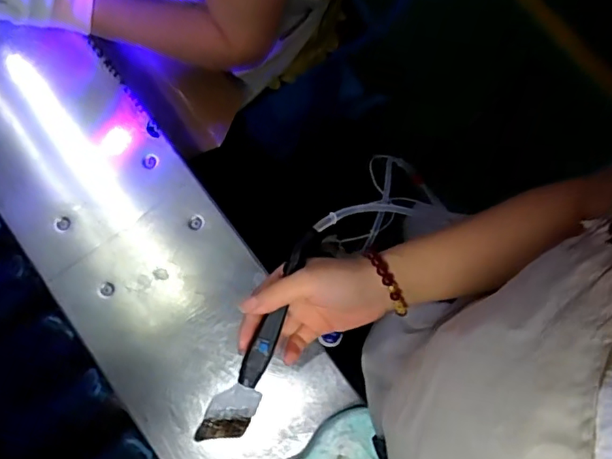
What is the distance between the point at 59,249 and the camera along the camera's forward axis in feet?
2.299

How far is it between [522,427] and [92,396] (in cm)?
61.4

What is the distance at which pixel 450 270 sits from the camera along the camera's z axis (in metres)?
0.419

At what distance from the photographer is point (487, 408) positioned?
0.820 ft

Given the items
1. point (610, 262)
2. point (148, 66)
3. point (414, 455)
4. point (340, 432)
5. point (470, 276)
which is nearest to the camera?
point (610, 262)

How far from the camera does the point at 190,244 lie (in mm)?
705

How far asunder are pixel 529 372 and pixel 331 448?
1.481 ft

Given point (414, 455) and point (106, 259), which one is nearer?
point (414, 455)

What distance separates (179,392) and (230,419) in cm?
28.7

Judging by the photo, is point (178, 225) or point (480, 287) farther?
point (178, 225)

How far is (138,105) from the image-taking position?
740 mm

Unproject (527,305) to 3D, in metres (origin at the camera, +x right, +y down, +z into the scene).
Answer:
(0.110, 0.038, 0.272)

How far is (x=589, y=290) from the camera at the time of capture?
0.748ft

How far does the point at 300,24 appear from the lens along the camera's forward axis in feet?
2.578

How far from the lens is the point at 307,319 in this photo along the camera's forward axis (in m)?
0.445

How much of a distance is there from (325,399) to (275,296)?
31.3 centimetres

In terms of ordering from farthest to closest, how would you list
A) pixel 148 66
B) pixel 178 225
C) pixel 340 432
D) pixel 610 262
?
pixel 148 66
pixel 178 225
pixel 340 432
pixel 610 262

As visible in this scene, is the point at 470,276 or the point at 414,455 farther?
the point at 470,276

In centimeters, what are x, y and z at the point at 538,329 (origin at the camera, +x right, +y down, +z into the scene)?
(10.5, 4.5, 24.7)

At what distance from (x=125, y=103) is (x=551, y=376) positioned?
65.7 cm

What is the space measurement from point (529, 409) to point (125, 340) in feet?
1.829

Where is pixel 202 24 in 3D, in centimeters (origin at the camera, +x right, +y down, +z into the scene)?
(-12.8, -25.3, 66.4)

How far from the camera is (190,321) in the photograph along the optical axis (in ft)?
2.239
